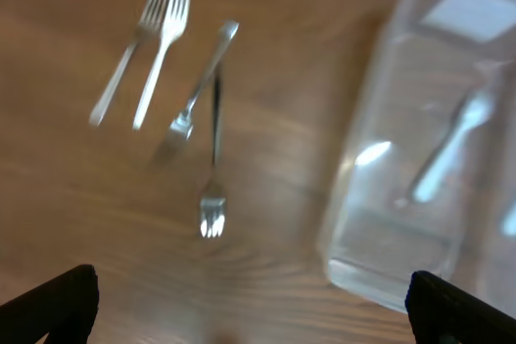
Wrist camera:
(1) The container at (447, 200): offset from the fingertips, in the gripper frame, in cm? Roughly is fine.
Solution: 23 cm to the right, 13 cm down, 25 cm forward
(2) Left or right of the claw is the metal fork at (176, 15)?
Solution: left
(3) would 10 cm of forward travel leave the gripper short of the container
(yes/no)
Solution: yes
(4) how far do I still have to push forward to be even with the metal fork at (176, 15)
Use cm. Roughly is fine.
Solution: 35 cm
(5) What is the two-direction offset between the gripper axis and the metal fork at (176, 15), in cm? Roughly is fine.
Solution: 9 cm to the left, 7 cm up
